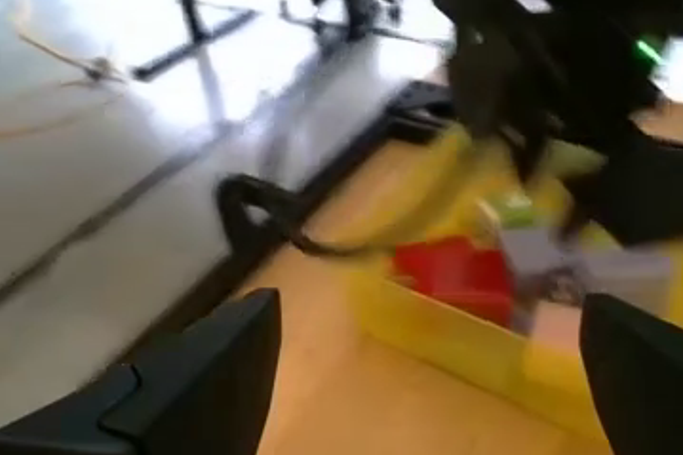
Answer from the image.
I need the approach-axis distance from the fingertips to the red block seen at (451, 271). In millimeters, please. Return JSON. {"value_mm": 241}
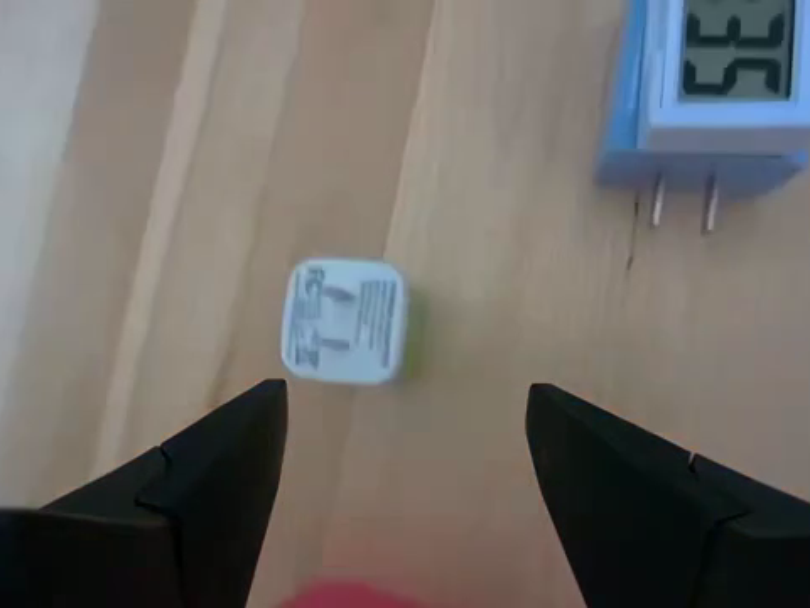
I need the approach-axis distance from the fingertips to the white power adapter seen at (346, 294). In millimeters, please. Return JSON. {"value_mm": 38}
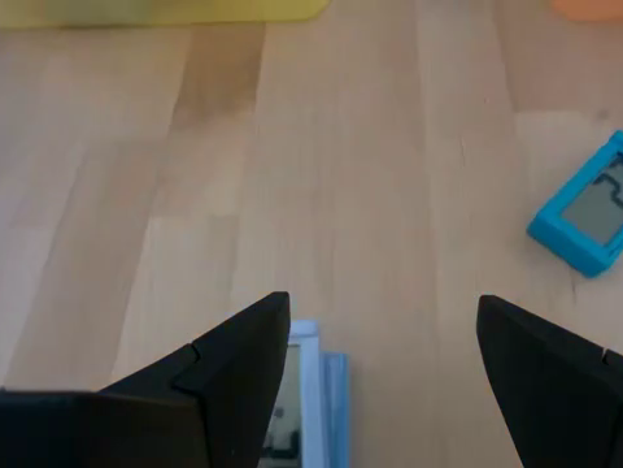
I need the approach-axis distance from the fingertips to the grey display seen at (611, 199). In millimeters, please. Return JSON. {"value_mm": 79}
